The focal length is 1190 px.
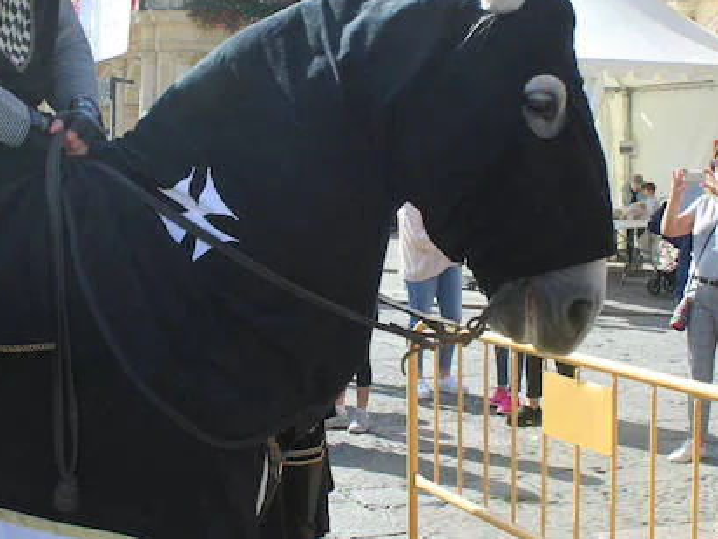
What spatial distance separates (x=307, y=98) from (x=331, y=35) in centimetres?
14

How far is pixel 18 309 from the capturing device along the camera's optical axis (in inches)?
85.4

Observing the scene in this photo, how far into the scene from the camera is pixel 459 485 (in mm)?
5743

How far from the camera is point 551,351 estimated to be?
2.24 metres

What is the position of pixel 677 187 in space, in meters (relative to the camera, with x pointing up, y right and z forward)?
(0.58, 2.24, 8.54)

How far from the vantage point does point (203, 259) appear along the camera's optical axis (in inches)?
87.2

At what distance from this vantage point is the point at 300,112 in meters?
2.24

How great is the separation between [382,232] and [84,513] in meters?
0.78

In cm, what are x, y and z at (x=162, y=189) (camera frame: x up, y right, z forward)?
(16, -38, 230)

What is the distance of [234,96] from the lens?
231 cm

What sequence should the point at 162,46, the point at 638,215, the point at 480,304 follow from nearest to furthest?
the point at 480,304, the point at 638,215, the point at 162,46

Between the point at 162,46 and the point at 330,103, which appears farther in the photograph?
the point at 162,46

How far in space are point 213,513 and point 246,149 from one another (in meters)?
0.68

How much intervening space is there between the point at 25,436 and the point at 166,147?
0.62m

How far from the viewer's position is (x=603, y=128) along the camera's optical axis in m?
18.8

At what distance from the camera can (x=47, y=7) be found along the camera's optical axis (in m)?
2.64

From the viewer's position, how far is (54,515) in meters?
2.28

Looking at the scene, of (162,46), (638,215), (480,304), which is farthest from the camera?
(162,46)

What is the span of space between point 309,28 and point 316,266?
47 centimetres

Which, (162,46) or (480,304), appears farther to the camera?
(162,46)

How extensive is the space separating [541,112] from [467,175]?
17 centimetres

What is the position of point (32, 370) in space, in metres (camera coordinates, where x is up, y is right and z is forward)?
(-0.19, -0.63, 2.28)

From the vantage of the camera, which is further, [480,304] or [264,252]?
[480,304]
